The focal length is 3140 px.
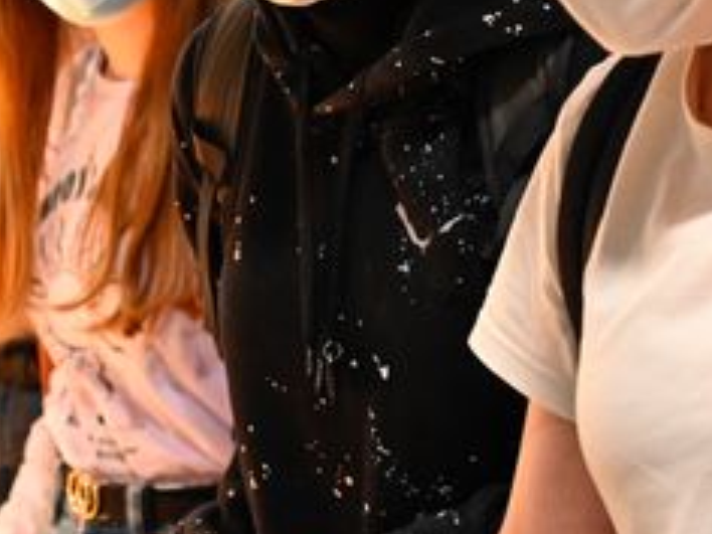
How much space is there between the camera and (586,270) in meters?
1.83

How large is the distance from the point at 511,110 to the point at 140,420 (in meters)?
0.80

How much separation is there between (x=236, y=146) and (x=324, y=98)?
12 centimetres

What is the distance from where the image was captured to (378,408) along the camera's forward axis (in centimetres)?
226

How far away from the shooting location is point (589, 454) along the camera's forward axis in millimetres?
1808

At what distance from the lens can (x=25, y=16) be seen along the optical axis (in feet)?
10.1

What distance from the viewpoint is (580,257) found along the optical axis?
1851 mm

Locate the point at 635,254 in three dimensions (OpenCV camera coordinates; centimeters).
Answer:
(16, -1, 180)

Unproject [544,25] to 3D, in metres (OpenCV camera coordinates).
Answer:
(0.13, -0.17, 2.20)

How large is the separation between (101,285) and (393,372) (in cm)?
66

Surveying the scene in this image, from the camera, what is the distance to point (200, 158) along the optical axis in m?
2.48

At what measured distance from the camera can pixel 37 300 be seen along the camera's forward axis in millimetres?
3069

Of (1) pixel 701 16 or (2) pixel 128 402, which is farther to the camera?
(2) pixel 128 402

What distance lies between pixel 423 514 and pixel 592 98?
1.56ft

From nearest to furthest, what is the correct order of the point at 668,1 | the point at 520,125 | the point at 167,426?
the point at 668,1
the point at 520,125
the point at 167,426

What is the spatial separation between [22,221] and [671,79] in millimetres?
1352

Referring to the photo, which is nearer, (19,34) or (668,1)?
(668,1)

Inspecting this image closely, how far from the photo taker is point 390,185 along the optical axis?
2.26m

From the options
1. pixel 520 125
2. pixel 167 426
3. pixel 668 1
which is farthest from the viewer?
pixel 167 426

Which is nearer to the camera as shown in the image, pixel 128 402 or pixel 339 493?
pixel 339 493

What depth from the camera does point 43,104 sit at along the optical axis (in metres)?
3.08

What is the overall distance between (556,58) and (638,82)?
34 centimetres

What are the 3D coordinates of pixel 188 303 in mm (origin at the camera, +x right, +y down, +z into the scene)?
(-150, 32, 2809)
